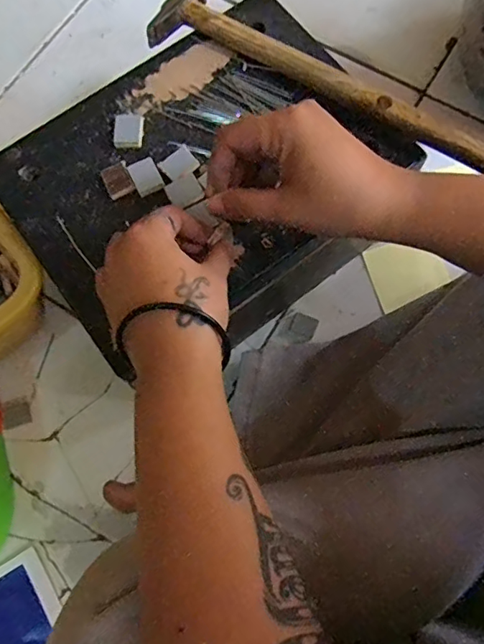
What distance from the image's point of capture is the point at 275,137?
0.883 ft

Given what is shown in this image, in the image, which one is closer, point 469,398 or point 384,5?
point 469,398

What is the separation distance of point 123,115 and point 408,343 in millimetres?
278

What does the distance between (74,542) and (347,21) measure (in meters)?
0.615

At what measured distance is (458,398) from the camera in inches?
13.74

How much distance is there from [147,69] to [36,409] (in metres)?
0.316

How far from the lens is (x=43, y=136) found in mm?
390

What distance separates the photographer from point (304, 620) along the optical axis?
0.217 m

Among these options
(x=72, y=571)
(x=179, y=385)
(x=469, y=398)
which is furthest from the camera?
(x=72, y=571)

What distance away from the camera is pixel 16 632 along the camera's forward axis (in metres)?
0.422

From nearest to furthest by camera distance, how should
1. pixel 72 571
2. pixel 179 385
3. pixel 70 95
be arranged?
pixel 179 385, pixel 72 571, pixel 70 95

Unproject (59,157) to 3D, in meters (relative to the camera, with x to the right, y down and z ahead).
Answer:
(-0.140, -0.126, 0.385)

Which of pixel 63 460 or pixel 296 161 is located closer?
pixel 296 161

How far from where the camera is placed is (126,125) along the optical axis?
0.387 metres

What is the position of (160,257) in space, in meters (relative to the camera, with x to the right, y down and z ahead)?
(-0.044, -0.035, 0.273)

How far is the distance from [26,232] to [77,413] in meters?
0.182

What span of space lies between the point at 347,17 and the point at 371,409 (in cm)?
46.0

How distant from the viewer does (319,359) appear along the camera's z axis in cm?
44.4

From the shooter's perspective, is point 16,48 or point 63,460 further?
point 16,48

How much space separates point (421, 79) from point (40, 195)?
1.375 ft

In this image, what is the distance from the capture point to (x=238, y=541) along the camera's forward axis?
8.90 inches

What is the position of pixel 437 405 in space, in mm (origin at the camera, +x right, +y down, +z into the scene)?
(138, 59, 354)

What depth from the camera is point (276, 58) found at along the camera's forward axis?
0.383 m
